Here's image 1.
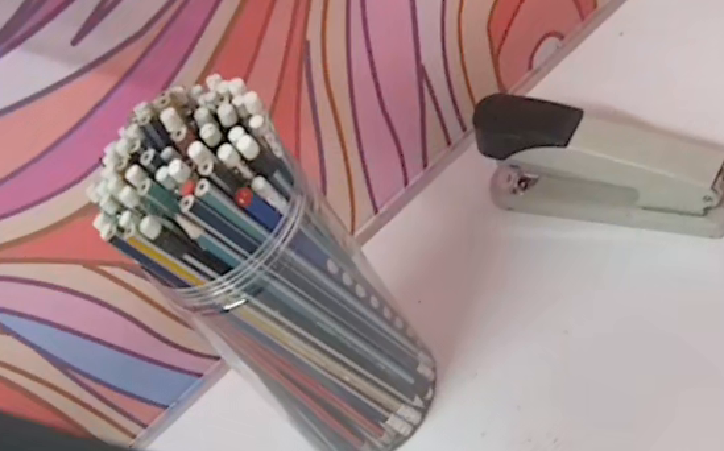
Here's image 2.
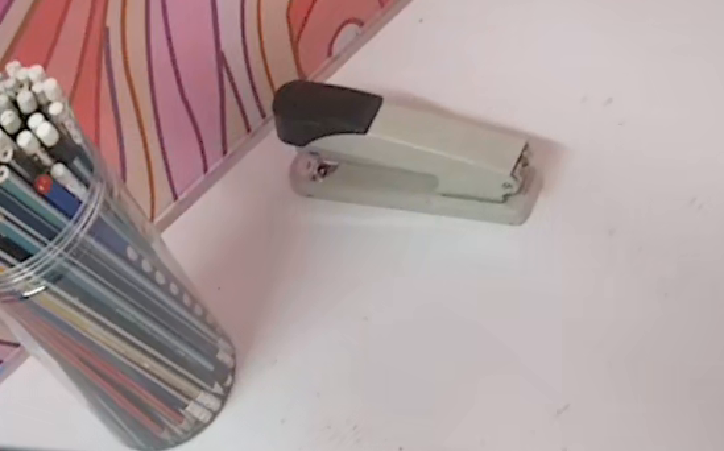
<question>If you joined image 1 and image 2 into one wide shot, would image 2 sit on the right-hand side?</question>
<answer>yes</answer>
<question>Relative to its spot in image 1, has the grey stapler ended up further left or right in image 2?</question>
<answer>left</answer>
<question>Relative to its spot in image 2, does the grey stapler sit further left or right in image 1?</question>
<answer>right</answer>
